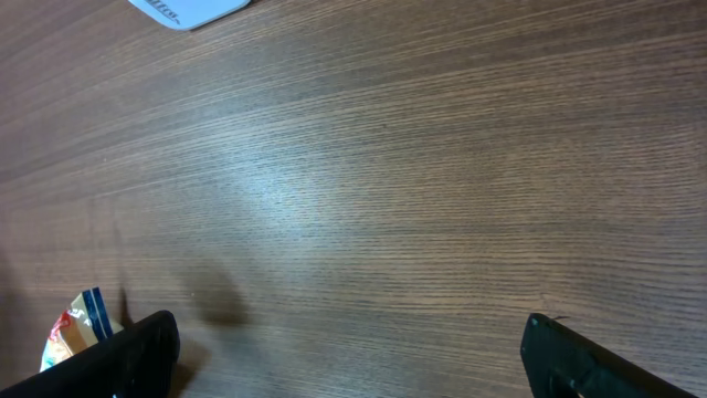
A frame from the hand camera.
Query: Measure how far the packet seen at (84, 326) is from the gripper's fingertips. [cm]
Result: 32.4 cm
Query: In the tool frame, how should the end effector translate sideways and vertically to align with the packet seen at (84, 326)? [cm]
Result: left by 23.2 cm, down by 15.9 cm
